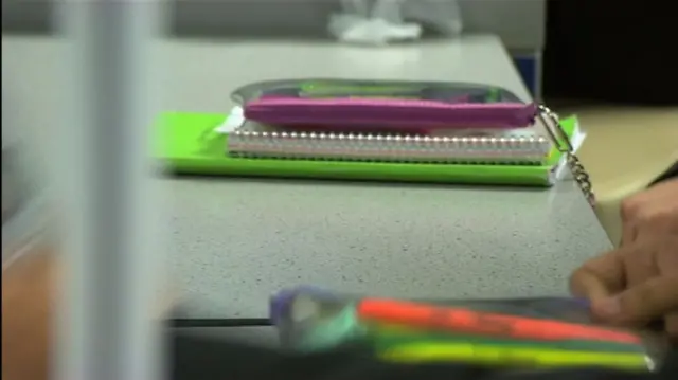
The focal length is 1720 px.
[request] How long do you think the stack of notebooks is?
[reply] Around 28.7 cm
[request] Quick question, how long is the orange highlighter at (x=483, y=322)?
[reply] Around 13.5 cm
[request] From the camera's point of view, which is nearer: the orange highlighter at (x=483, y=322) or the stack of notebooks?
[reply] The orange highlighter
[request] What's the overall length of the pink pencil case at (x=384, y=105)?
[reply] Around 20.7 cm
